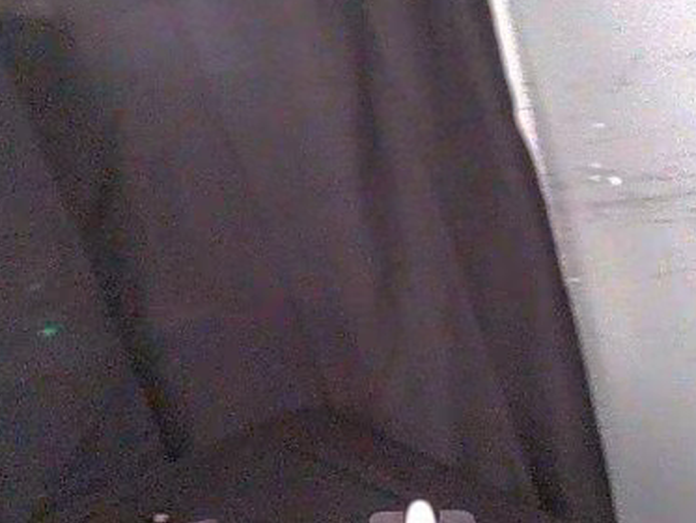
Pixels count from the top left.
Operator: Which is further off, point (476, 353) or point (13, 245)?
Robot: point (476, 353)
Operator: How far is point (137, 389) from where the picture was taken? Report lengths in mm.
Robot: 810 mm
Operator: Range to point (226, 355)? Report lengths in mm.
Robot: 846 mm
